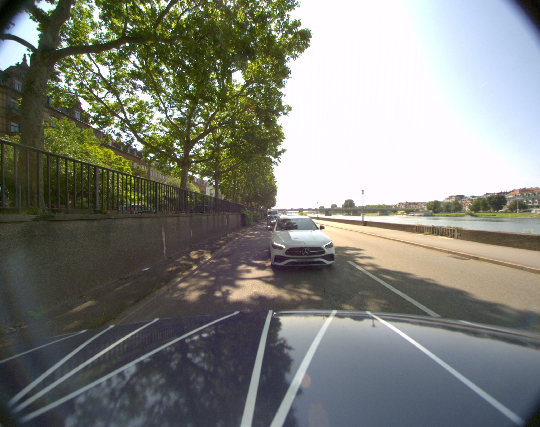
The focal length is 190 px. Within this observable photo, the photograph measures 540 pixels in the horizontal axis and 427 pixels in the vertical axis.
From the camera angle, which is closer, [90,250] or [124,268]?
[90,250]

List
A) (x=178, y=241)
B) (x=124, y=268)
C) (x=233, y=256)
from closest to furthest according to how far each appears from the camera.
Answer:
(x=124, y=268) < (x=178, y=241) < (x=233, y=256)

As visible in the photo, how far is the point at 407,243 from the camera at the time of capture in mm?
10030

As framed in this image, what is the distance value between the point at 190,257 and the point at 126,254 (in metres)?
2.61

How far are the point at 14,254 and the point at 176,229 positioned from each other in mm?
4191

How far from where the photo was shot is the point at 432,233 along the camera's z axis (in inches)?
462

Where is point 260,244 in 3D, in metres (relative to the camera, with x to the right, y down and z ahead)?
(-0.57, 1.57, 10.44)

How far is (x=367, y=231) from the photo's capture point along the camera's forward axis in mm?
16120

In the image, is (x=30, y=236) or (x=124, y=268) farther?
(x=124, y=268)

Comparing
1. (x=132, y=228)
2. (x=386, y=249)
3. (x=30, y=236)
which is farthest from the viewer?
(x=386, y=249)

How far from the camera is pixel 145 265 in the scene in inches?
200

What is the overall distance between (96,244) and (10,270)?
122 centimetres

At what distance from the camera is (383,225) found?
17052mm

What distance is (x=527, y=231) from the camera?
8374 millimetres

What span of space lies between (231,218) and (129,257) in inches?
439

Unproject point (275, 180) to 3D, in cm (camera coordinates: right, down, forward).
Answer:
(146, -1109, 5944)

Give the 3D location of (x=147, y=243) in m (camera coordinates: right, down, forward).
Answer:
(-3.38, 0.76, 5.18)

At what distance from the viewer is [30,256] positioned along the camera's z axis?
2.69 metres

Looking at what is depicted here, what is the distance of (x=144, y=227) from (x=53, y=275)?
7.22 ft

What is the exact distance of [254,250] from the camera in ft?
28.9

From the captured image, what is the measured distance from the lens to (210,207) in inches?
427

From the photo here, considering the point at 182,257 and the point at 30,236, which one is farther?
the point at 182,257

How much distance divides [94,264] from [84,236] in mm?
593
